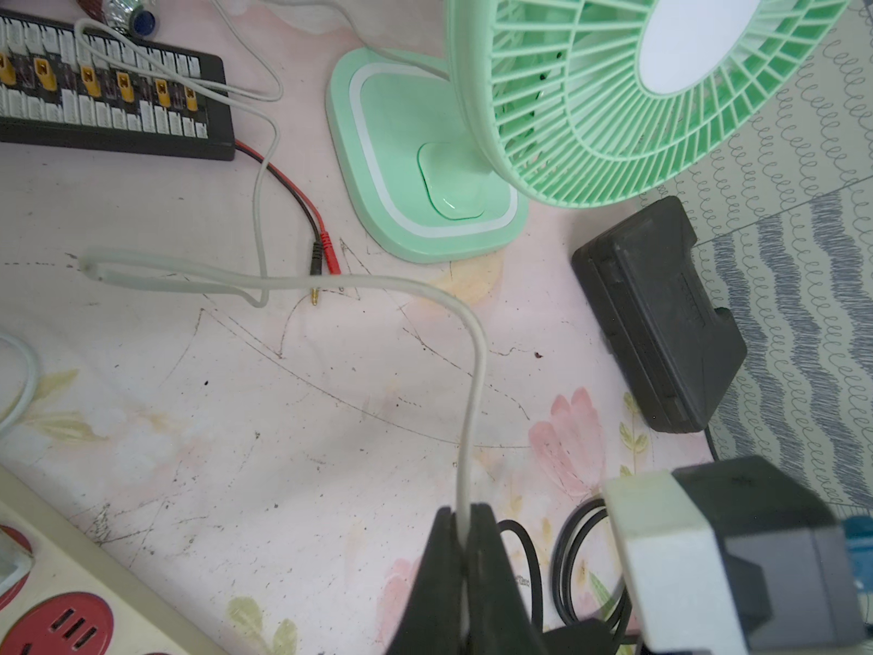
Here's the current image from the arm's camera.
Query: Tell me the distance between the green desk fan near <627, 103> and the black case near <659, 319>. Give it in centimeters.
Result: Around 27.6 cm
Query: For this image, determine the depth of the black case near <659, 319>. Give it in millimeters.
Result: Around 409 mm
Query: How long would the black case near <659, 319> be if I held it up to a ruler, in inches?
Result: Around 9.1 in
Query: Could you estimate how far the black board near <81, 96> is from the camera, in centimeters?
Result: Around 21.9 cm
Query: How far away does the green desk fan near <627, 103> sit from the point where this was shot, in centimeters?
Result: Around 19.1 cm
